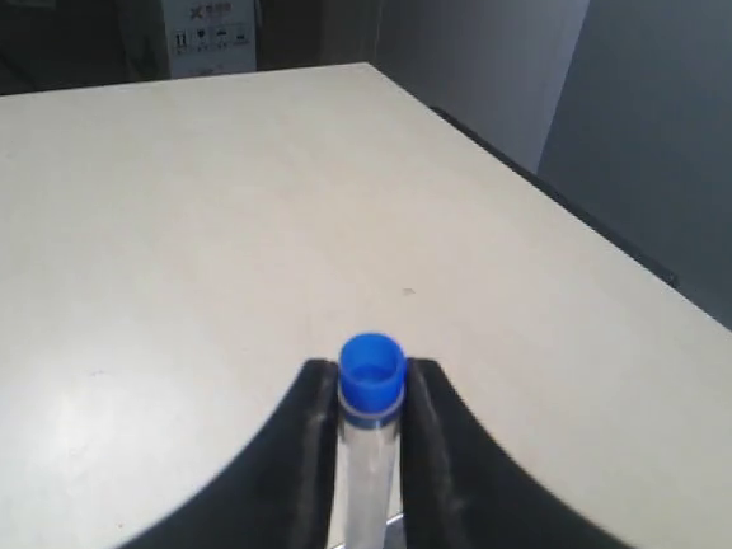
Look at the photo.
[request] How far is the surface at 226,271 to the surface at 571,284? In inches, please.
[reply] About 10.0 in.
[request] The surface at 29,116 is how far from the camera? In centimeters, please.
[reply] I'd estimate 57.7 cm.
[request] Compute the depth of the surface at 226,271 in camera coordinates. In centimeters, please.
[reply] Maybe 44.0 cm.
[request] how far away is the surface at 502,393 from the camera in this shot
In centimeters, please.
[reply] Roughly 38.2 cm from the viewpoint.
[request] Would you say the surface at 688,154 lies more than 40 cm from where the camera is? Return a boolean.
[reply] True
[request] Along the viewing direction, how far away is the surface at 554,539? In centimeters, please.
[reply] It's about 6.6 cm away.
